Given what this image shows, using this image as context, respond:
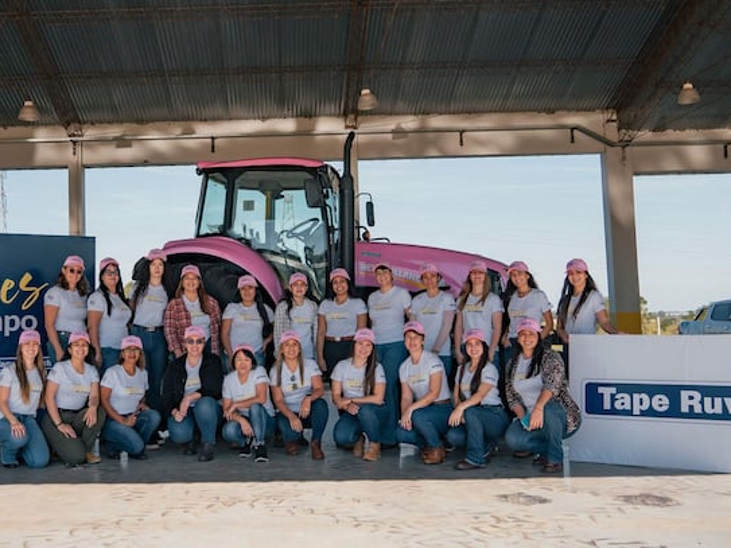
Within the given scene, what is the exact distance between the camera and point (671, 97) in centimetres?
1587

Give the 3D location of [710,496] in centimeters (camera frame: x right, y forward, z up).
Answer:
(185, 465, -120)

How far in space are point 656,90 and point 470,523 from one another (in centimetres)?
1273

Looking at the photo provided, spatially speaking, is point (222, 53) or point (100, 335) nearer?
point (100, 335)

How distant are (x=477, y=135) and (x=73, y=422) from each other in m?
12.1

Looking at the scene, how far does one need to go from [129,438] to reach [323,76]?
1027 cm

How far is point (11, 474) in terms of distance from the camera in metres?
5.29

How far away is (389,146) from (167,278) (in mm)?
9970

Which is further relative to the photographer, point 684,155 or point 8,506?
point 684,155

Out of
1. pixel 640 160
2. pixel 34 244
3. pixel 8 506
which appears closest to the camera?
pixel 8 506

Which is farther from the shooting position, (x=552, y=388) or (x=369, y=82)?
(x=369, y=82)

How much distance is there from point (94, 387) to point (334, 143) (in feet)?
35.9

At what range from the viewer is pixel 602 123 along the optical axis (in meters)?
16.7

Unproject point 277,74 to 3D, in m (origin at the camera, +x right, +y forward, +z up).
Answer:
(-1.53, 14.69, 3.49)

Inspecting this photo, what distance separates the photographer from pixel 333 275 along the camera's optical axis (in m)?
6.43

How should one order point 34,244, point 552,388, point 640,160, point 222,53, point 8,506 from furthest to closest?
point 640,160 → point 222,53 → point 34,244 → point 552,388 → point 8,506

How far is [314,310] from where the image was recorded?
6.52 m

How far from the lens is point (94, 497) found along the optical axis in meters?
4.56

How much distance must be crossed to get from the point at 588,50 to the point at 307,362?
10.6 metres

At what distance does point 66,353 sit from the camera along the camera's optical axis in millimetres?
5774

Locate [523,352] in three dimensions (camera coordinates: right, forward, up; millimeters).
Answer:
(1028, 5587, -511)

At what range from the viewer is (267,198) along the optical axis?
7.48 metres

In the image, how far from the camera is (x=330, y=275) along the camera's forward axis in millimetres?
6788
